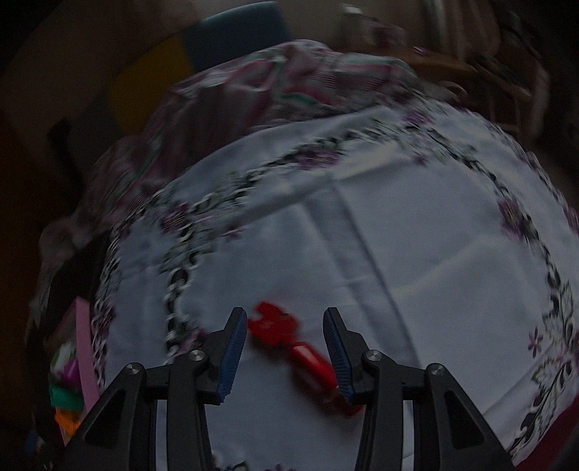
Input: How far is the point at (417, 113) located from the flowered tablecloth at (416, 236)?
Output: approximately 0.279 m
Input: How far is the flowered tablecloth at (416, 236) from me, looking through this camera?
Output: approximately 0.191 m
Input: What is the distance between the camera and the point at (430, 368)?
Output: approximately 0.064 m
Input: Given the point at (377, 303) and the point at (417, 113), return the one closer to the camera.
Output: the point at (377, 303)
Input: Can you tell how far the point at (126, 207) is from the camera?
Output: approximately 0.497 m
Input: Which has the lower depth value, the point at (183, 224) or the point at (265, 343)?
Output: the point at (265, 343)
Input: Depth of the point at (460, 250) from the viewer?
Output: approximately 0.168 m
